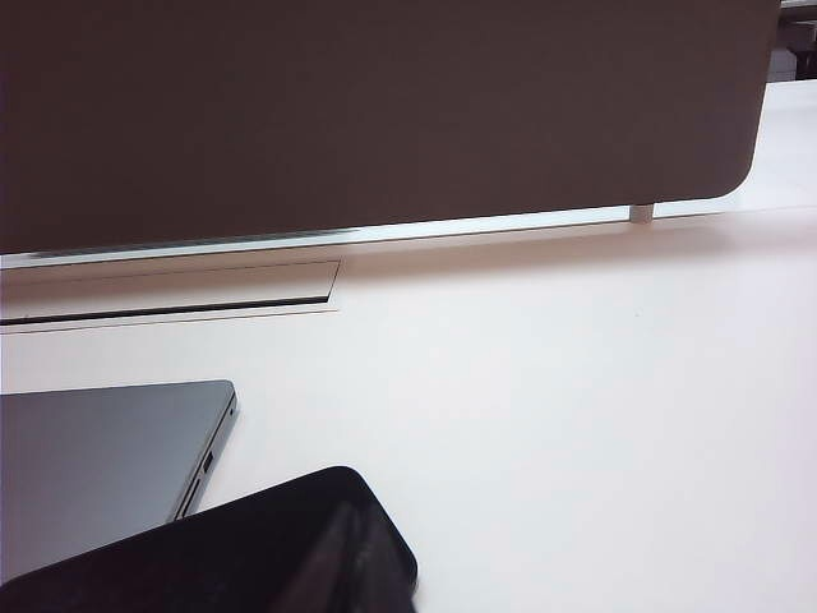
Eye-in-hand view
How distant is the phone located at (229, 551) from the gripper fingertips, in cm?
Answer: 19cm.
